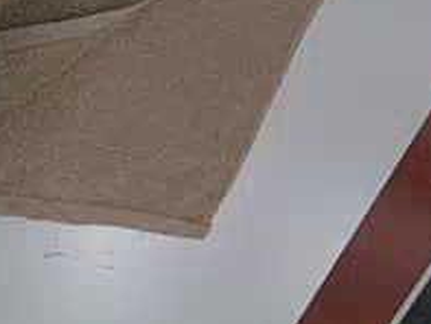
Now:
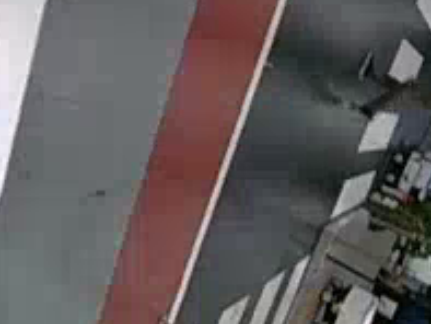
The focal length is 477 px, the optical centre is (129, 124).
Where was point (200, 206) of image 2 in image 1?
out of view
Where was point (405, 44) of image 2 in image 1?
out of view
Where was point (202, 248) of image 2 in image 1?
out of view
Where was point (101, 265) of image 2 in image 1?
out of view
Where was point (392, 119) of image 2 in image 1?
out of view
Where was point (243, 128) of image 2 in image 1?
[423, 290]
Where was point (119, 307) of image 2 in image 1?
out of view
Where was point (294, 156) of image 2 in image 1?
out of view
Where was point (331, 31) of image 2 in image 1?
out of view
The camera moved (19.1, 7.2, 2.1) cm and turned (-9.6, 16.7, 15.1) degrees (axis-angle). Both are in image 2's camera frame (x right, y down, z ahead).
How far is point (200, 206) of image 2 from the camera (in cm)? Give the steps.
Same point in image 1: out of view, so can't triangulate
Estimated depth ≈ 299.3 cm
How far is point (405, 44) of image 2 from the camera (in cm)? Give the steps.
Same point in image 1: out of view, so can't triangulate
Estimated depth ≈ 591.8 cm
